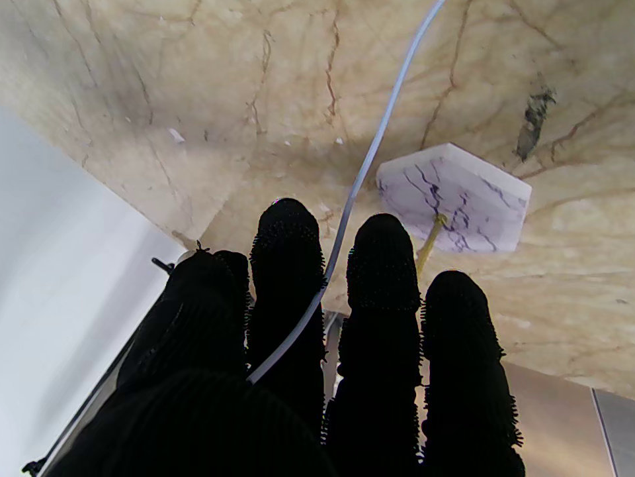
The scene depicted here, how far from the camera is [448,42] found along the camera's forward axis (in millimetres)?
167

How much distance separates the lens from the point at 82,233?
4.527 feet

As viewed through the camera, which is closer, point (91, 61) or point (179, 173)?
point (91, 61)

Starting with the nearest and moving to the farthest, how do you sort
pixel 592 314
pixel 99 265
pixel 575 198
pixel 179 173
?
pixel 575 198, pixel 592 314, pixel 179 173, pixel 99 265

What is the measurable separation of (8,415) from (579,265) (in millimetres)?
1853

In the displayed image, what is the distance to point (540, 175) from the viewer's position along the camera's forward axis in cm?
20.2

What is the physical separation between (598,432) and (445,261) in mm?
270

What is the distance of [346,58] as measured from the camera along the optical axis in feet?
0.647

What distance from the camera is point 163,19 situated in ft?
0.778

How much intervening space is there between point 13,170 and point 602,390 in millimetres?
1644

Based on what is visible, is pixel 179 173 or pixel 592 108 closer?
pixel 592 108

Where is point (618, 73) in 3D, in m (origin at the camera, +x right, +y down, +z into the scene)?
(0.113, -0.062, 0.148)

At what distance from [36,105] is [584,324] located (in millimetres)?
715

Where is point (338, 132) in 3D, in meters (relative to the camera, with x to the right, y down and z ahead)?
(0.013, -0.071, 0.249)

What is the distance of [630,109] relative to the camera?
0.156 m

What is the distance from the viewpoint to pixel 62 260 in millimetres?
1342

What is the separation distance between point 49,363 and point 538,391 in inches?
65.27

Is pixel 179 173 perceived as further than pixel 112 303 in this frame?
No

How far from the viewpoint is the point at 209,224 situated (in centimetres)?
57.5

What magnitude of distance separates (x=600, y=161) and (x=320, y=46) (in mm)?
147

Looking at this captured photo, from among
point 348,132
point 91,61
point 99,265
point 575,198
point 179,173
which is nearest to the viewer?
point 575,198

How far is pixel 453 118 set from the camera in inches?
7.82

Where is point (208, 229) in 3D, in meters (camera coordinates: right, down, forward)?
(-0.189, -0.015, 0.611)
